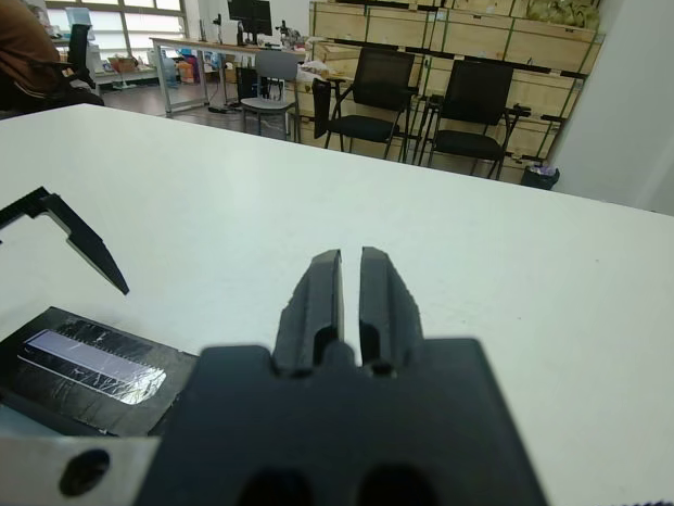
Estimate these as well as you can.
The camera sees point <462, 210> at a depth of 0.5 m.
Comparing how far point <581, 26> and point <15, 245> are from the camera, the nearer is point <15, 245>.
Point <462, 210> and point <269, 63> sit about 2.9 m from each other.
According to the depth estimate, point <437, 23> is 2.4 m from the camera.
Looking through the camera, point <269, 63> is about 2.8 m away.
